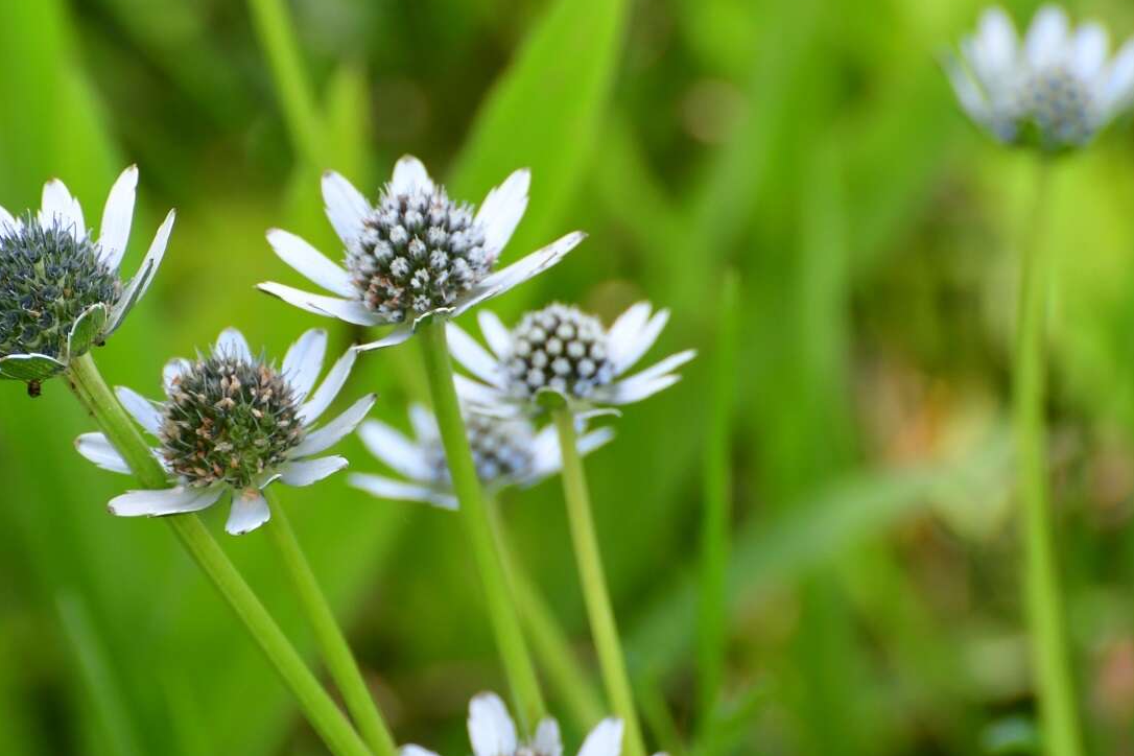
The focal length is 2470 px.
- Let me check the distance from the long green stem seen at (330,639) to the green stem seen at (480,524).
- The distance from the long green stem seen at (330,639) to the green stem seen at (480,524) is 0.014 metres.
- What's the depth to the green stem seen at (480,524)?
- From the lens, the green stem seen at (480,524) is about 0.166 metres away.
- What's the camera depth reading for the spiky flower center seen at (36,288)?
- The z-distance from the camera to the spiky flower center seen at (36,288) is 0.165 metres.
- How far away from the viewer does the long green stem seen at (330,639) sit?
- The distance from the camera to the long green stem seen at (330,639) is 0.159 metres.
